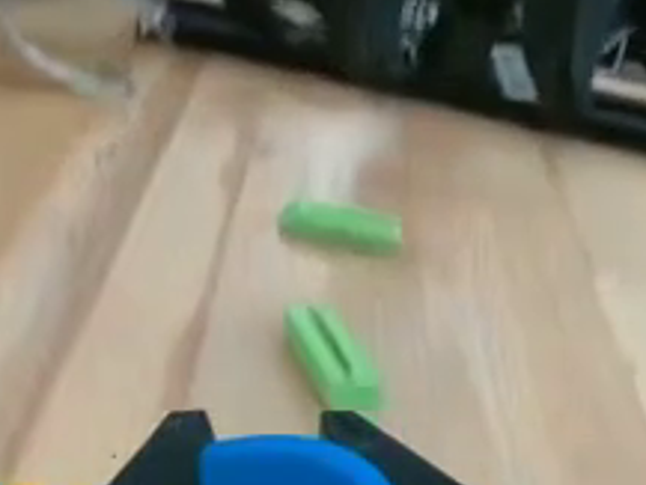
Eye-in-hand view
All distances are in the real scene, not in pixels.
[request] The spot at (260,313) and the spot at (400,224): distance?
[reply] 13.5 cm
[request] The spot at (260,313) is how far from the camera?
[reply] 41.1 cm
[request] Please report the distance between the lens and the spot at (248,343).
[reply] 39.0 cm
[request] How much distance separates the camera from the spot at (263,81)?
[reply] 66.5 cm
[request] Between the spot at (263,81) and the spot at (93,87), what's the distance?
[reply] 13.5 cm
